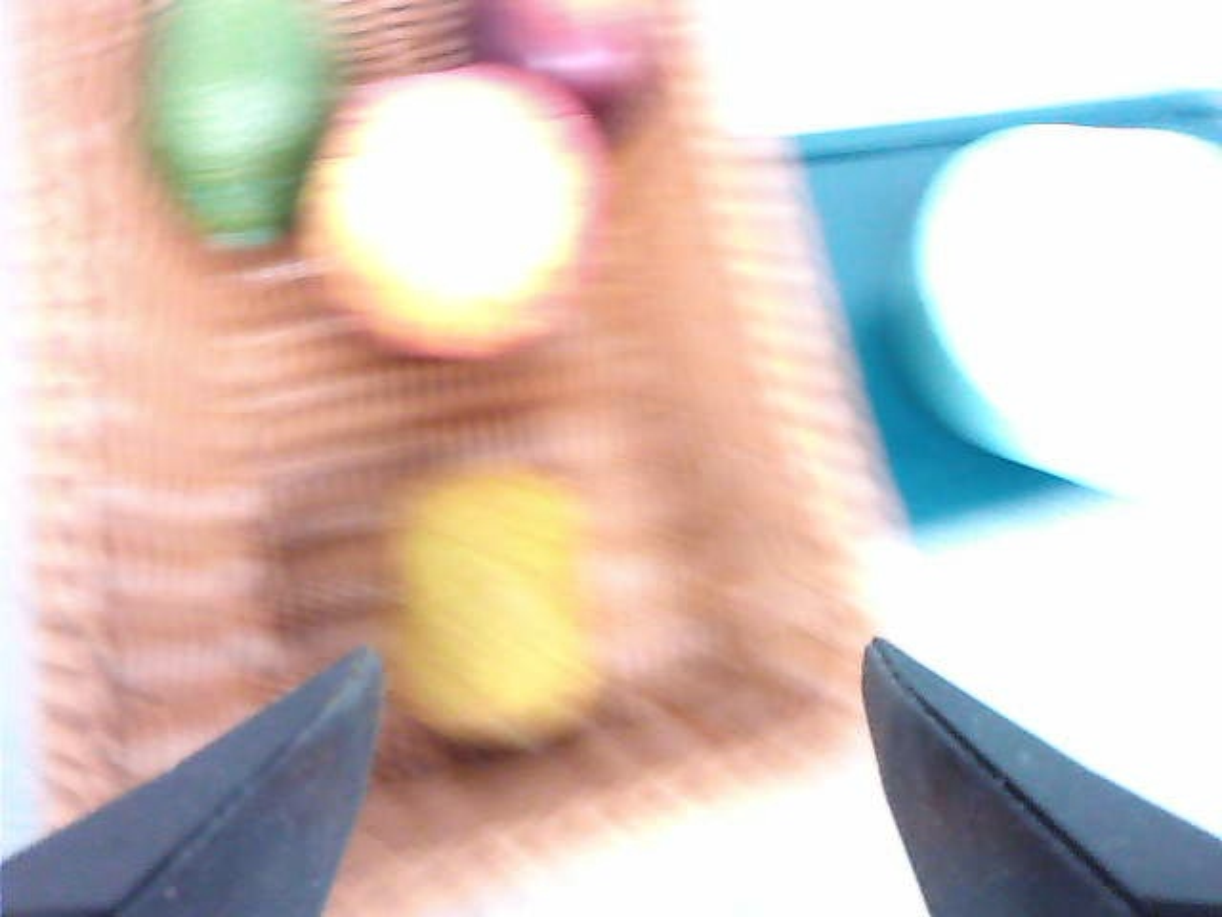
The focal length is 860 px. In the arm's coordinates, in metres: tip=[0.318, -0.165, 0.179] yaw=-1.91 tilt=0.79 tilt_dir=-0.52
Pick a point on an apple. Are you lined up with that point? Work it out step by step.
Apple: at (455, 180)
Where the gripper would land, going straight down: (551, 753)
Offset right in the picture ≈ -0.034 m
Offset up in the picture ≈ 0.140 m
Picture right, in the arm's axes = (cos(yaw), sin(yaw)) = (cos(-1.91), sin(-1.91)) = (-0.333, -0.943)
Picture up, in the arm's axes = (-sin(yaw), cos(yaw)) = (0.943, -0.333)
Move = offset right × picture right + offset up × picture up = -0.034 × (-0.333, -0.943) + 0.140 × (0.943, -0.333) = (0.143, -0.015) m
Target = tip + move = (0.318, -0.165) + (0.143, -0.015) = (0.461, -0.180) m
Length of the move = √(0.143² + (-0.015)²) = 0.144 m
Lined up (within 0.02 m)? 0.144 ≥ 0.02, so no
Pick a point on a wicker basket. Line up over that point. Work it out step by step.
Wicker basket: at (226, 430)
Where the gripper would land, going straight down: (551, 753)
Offset right in the picture ≈ -0.100 m
Offset up in the picture ≈ 0.094 m
Picture right, in the arm's axes = (cos(yaw), sin(yaw)) = (cos(-1.91), sin(-1.91)) = (-0.333, -0.943)
Picture up, in the arm's axes = (-sin(yaw), cos(yaw)) = (0.943, -0.333)
Move = offset right × picture right + offset up × picture up = -0.100 × (-0.333, -0.943) + 0.094 × (0.943, -0.333) = (0.122, 0.063) m
Target = tip + move = (0.318, -0.165) + (0.122, 0.063) = (0.440, -0.102) m
Length of the move = √(0.122² + 0.063²) = 0.137 m
Lined up before moving (within 0.02 m)? 0.137 ≥ 0.02, so no
